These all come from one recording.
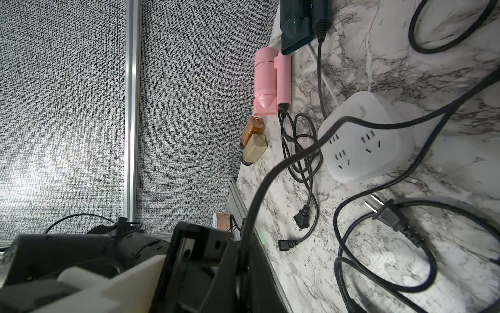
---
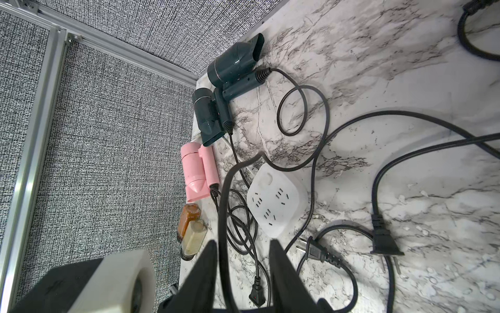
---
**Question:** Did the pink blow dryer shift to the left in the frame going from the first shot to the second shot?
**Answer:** yes

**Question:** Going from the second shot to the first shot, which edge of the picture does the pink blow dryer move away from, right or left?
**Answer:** left

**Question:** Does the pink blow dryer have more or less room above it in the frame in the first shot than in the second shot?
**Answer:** less

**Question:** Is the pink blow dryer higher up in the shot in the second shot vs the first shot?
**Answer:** no

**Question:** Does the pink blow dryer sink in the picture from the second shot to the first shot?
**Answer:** no

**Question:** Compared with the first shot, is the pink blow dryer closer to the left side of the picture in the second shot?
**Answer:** yes

